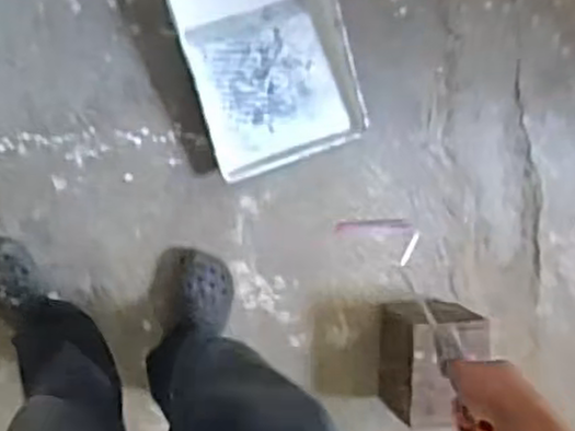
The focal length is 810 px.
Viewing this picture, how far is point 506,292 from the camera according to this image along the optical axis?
1583mm

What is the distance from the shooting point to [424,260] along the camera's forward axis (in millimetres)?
1507

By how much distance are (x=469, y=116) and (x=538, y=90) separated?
137 millimetres

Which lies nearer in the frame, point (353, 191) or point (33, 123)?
point (33, 123)

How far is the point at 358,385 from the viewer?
4.998 feet

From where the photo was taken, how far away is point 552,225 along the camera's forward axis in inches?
62.94

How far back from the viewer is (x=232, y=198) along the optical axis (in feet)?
4.54

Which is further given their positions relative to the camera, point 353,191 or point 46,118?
point 353,191

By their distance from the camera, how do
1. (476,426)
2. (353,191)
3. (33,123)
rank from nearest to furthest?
1. (476,426)
2. (33,123)
3. (353,191)

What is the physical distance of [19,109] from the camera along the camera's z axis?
1.30 metres

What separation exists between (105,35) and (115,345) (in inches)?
20.58

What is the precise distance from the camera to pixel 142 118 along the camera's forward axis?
1.36 meters

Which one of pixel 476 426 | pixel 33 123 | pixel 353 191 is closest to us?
pixel 476 426

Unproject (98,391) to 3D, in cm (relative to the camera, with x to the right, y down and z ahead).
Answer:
(-24.3, 22.6, 102.4)

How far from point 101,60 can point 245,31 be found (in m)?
0.25

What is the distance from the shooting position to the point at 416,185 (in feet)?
4.91

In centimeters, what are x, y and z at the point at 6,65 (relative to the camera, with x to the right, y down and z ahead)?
(-46.2, -24.7, 128.1)

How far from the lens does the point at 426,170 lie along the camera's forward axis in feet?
4.93

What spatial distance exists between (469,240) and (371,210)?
0.21 m

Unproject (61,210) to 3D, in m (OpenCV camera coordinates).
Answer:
(-0.384, -0.008, 1.343)

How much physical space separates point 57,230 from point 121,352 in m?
0.23

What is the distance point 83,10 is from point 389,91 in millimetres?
553

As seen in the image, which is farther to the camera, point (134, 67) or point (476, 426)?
point (134, 67)
